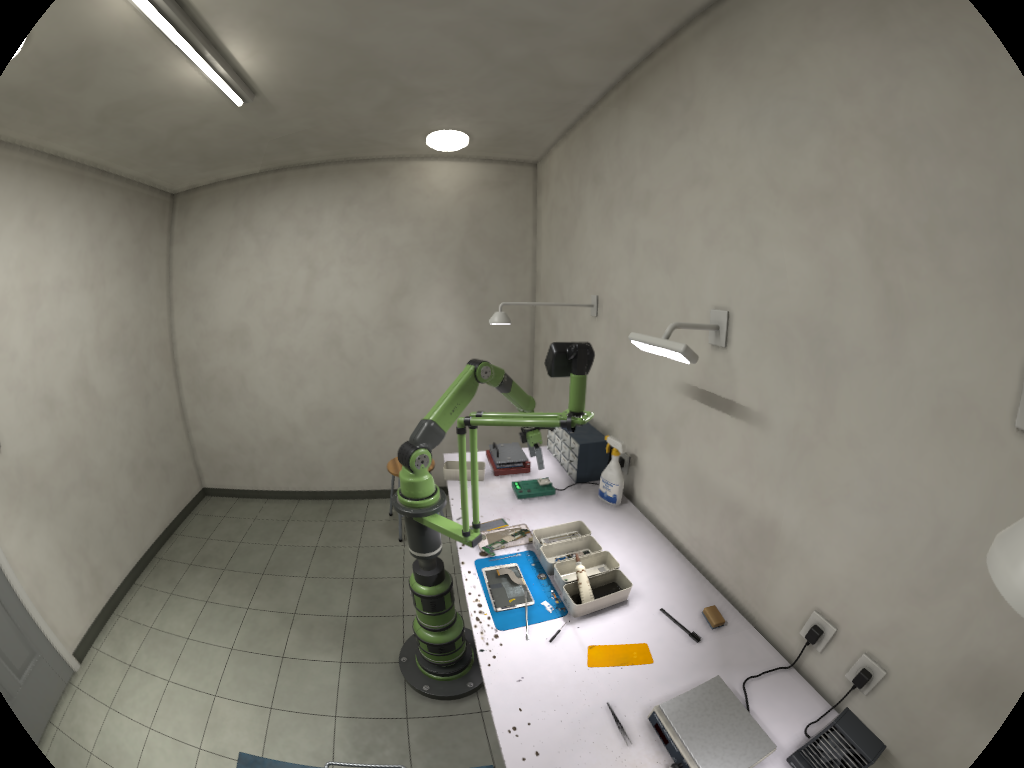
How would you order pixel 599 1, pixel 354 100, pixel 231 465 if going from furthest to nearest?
pixel 231 465 > pixel 354 100 > pixel 599 1

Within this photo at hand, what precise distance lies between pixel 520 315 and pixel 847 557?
7.734 feet

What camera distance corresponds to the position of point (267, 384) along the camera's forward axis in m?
2.229

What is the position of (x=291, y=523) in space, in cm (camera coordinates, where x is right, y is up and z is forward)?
(-161.2, -102.0, 215.4)

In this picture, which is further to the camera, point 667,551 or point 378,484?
point 378,484

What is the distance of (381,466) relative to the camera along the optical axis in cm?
258.2

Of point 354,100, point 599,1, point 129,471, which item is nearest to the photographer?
point 599,1

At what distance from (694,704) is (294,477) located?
2.886 metres

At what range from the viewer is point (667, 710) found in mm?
440

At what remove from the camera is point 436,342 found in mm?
2464

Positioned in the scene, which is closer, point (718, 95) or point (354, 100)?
point (718, 95)

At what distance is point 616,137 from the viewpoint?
1.258 m

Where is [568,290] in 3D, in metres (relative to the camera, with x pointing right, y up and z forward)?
(0.315, 0.522, 1.946)

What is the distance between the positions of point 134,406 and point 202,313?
876 millimetres

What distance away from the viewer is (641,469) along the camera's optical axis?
1.305m

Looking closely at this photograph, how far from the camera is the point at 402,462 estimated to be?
0.981m

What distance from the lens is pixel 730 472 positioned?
0.847 m

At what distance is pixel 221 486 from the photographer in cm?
228.3

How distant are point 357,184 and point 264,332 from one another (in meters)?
1.233

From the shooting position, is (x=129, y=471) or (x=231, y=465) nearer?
(x=129, y=471)

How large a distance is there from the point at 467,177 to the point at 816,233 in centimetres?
225.1

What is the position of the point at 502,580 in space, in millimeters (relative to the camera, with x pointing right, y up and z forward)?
(-27, -567, 933)

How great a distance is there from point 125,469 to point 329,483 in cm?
162.4
